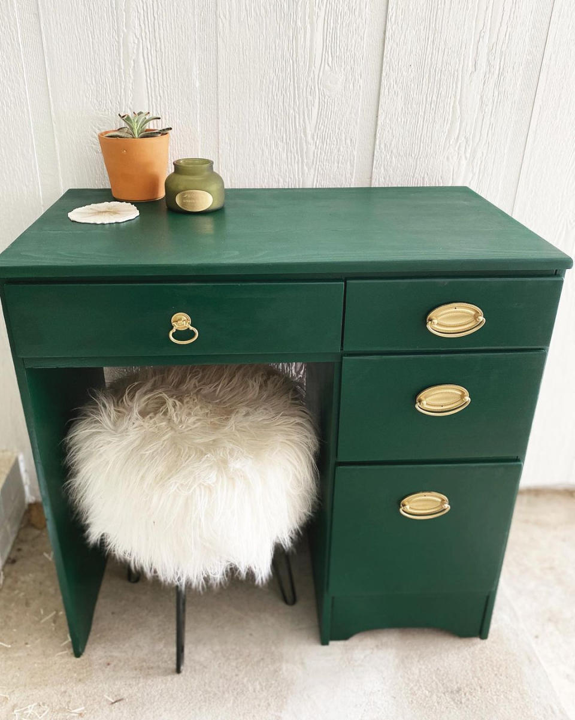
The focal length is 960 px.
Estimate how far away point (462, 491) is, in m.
1.906
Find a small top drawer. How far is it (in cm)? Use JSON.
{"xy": [158, 308], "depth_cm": 169.5}
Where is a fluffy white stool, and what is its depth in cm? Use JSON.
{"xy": [193, 471], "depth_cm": 175.7}
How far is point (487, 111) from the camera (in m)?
2.083
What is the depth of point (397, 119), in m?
2.075
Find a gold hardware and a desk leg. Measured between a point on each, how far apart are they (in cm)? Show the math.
Gold hardware: at (456, 320), depth: about 174.1 cm
Desk leg: at (49, 459), depth: about 185.6 cm
Offset in the image plane: about 81.0 cm
Depth offset = 185.6 - 174.1 = 11.5 cm
Distance = sqrt(offset in the image plane^2 + depth offset^2) = sqrt(81.0^2 + 11.5^2) = 81.8 cm
